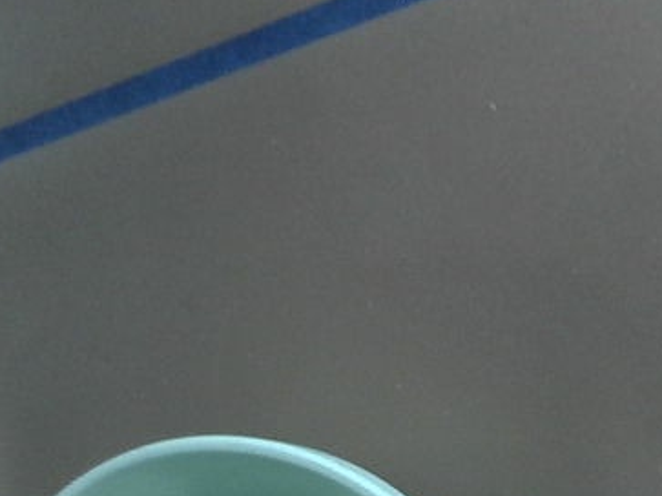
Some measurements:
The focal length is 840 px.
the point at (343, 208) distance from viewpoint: 24.2cm
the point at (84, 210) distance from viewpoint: 26.6cm
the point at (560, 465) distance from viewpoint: 22.0cm
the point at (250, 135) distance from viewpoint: 25.1cm
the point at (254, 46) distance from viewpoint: 25.2cm
